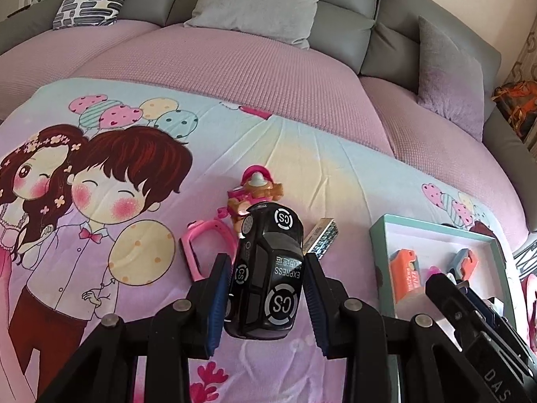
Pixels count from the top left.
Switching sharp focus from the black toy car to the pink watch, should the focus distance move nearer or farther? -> farther
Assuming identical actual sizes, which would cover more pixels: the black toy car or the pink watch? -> the black toy car
